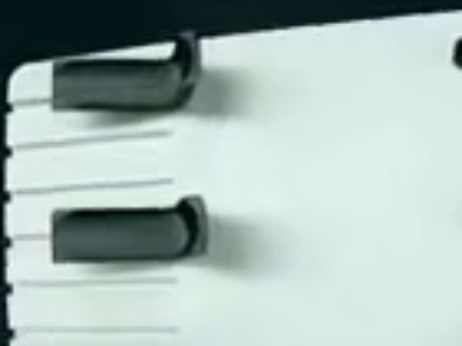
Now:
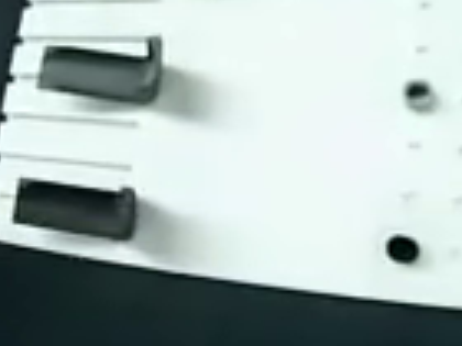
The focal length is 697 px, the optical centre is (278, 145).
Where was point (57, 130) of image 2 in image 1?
[81, 297]
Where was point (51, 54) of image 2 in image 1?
[61, 219]
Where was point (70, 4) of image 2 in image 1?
[63, 147]
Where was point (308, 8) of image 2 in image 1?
[347, 127]
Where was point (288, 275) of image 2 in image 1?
out of view
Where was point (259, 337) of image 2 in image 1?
out of view
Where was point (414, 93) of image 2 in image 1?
out of view
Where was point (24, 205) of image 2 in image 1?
out of view
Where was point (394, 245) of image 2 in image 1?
out of view
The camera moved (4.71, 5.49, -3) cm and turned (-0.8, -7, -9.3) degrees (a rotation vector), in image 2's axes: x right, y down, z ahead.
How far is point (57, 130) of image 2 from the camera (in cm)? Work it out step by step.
Match in image 1: (81, 297)
Lens distortion: too large to triangulate
Depth ≈ 31.8 cm
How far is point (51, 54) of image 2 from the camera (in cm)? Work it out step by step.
Match in image 1: (61, 219)
Lens distortion: too large to triangulate
Depth ≈ 29.4 cm
